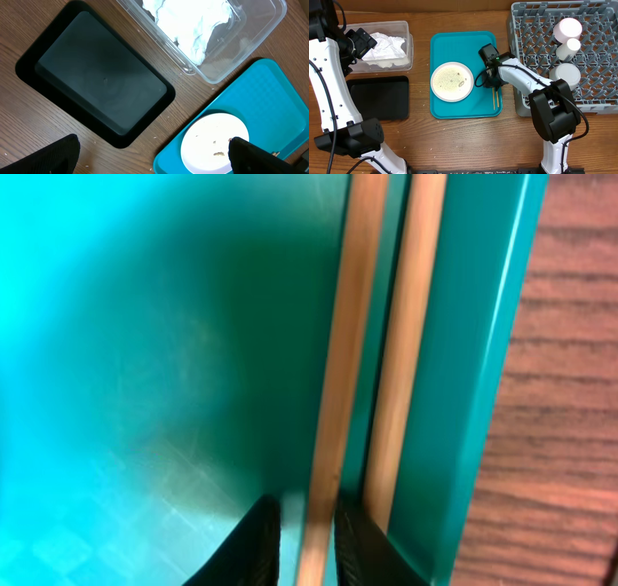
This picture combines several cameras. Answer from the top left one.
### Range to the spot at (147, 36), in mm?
About 338 mm

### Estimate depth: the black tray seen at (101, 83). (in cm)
About 34.5 cm

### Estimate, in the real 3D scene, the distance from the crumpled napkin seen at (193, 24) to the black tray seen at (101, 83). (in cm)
About 23.7 cm

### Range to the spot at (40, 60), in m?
About 0.317 m

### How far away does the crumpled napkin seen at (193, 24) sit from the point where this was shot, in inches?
About 13.1 in

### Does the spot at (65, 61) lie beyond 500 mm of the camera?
Nope

